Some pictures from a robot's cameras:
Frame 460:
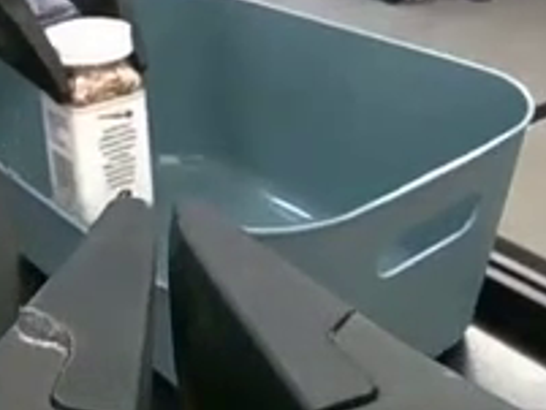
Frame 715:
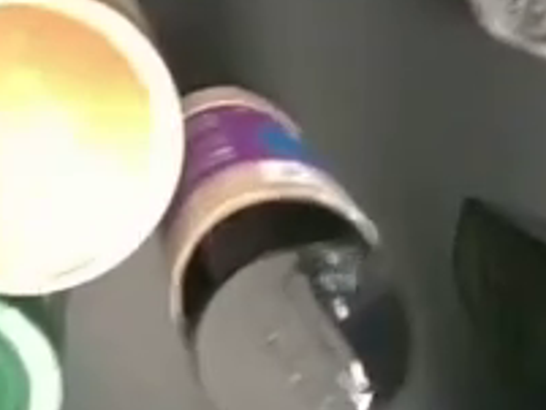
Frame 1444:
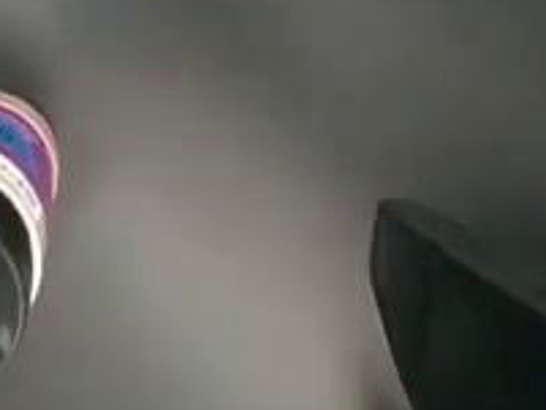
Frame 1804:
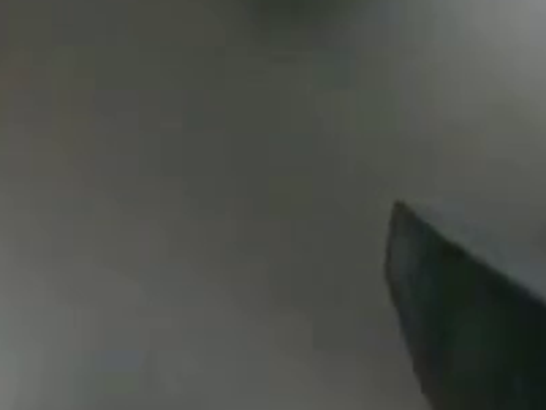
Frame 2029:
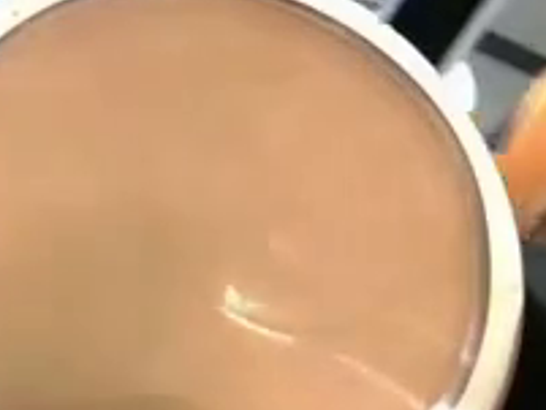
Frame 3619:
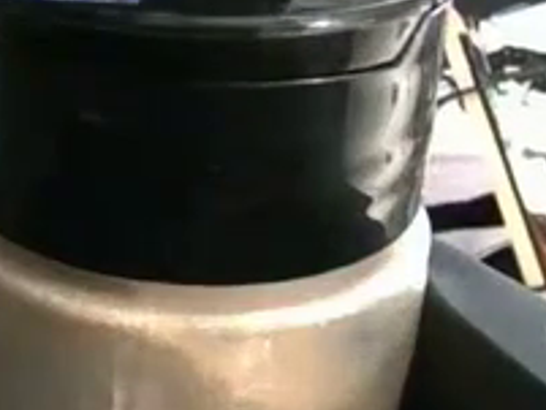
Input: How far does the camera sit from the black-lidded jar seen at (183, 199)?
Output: 70 millimeters
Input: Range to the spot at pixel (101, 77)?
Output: 66 millimeters
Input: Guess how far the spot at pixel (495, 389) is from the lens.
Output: 76 millimeters
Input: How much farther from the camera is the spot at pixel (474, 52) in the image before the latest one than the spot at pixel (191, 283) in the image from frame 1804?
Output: 1518 millimeters
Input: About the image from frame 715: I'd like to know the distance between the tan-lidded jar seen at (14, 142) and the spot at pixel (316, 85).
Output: 139 millimeters
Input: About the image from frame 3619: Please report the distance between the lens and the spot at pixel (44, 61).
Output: 66 millimeters
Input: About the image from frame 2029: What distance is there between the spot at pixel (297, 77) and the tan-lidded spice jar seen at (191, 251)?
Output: 20 millimeters
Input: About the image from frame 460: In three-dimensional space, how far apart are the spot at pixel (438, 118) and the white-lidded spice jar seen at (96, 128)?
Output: 168 millimeters
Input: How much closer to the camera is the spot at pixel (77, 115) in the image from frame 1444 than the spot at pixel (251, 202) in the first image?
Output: 289 millimeters
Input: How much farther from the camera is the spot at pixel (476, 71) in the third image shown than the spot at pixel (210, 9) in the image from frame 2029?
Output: 202 millimeters
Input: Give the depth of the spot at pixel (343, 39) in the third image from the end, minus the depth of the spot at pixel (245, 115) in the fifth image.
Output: 262 millimeters
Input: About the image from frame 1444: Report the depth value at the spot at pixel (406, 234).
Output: 103 millimeters
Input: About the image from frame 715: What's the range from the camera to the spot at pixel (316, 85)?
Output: 278 millimeters
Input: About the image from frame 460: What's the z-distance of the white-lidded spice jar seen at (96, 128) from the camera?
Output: 429 millimeters
